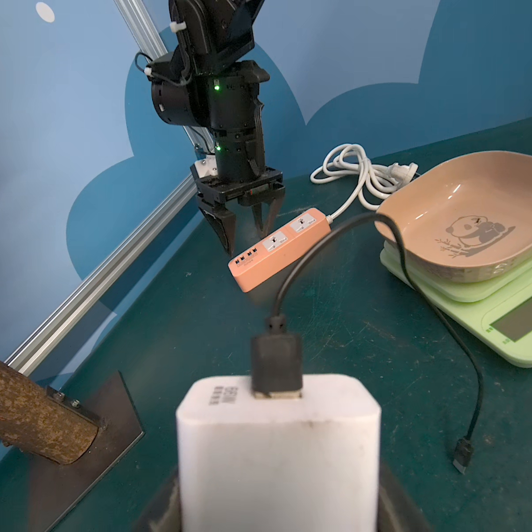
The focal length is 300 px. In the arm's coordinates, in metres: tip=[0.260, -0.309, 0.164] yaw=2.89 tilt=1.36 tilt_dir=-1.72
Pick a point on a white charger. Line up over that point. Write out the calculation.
White charger: pixel (279, 456)
Spot straight below the gripper: (277, 457)
Offset right in the image ≈ 0.015 m
Offset up in the image ≈ -0.013 m
Image right, in the arm's axes = (cos(yaw), sin(yaw)) = (cos(2.89), sin(2.89)) = (-0.969, 0.249)
Image up, in the arm's axes = (-sin(yaw), cos(yaw)) = (-0.249, -0.969)
Move = offset right × image right + offset up × image up = 0.015 × (-0.969, 0.249) + (-0.013) × (-0.249, -0.969) = (-0.011, 0.016) m
New position = tip + move = (0.260, -0.309) + (-0.011, 0.016) = (0.249, -0.293) m
Distance to move = √((-0.011)² + 0.016²) = 0.019 m
Lined up before moving (within 0.02 m)? 0.019 < 0.02, so yes
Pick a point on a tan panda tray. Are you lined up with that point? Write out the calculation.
Tan panda tray: pixel (488, 217)
Spot straight below the gripper: (277, 457)
Offset right in the image ≈ 0.169 m
Offset up in the image ≈ 0.217 m
Image right, in the arm's axes = (cos(yaw), sin(yaw)) = (cos(2.89), sin(2.89)) = (-0.969, 0.249)
Image up, in the arm's axes = (-sin(yaw), cos(yaw)) = (-0.249, -0.969)
Move = offset right × image right + offset up × image up = 0.169 × (-0.969, 0.249) + 0.217 × (-0.249, -0.969) = (-0.218, -0.168) m
New position = tip + move = (0.260, -0.309) + (-0.218, -0.168) = (0.042, -0.477) m
Distance to move = √((-0.218)² + (-0.168)²) = 0.275 m
Lined up (within 0.02 m)? 0.275 ≥ 0.02, so no
